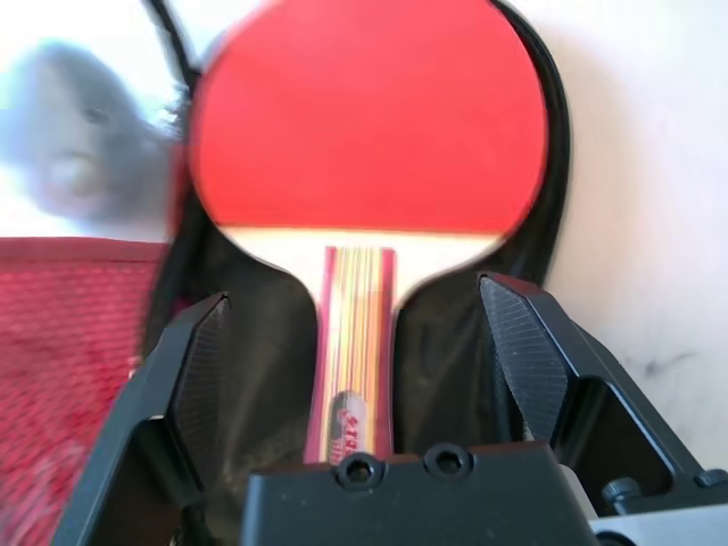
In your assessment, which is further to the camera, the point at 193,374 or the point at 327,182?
the point at 327,182

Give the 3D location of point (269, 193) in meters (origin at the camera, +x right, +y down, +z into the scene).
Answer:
(-0.039, -0.035, 0.201)

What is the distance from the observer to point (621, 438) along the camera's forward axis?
0.239 feet

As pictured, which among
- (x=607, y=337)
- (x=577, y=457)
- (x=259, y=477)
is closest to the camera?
(x=259, y=477)

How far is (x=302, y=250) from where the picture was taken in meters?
0.19

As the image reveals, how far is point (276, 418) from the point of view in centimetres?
18.7

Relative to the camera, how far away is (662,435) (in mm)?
66

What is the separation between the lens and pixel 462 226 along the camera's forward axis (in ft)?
0.60

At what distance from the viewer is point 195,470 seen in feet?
0.27

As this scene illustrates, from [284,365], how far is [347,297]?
4.3cm

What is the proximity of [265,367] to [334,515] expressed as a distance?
143 mm

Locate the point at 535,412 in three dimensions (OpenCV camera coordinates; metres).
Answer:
(0.037, 0.029, 0.094)

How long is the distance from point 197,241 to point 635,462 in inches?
7.65

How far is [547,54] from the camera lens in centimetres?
20.7

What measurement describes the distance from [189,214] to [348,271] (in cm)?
9.0

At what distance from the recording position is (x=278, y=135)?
8.02 inches

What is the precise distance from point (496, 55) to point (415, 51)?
3.4cm

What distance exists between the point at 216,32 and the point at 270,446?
22.0 centimetres

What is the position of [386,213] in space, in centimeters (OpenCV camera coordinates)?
(1.2, -2.5, 19.1)

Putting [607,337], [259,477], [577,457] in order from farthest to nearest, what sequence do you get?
1. [607,337]
2. [577,457]
3. [259,477]

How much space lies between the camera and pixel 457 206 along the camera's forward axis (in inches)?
7.26

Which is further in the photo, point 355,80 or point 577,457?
point 355,80
